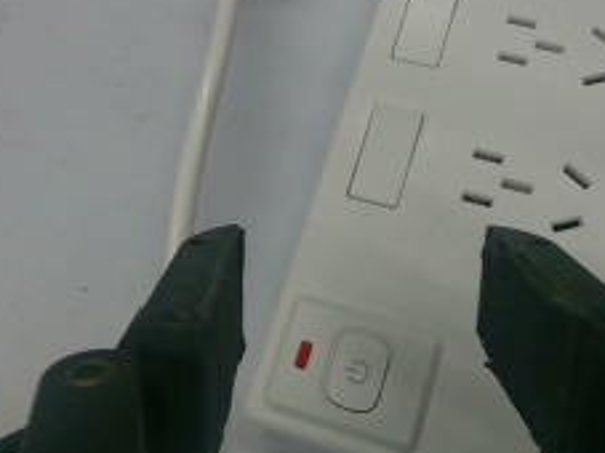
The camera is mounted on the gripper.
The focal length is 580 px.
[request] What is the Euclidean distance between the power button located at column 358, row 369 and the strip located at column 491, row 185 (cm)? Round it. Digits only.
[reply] 6
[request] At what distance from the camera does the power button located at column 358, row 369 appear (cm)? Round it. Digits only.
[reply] 14
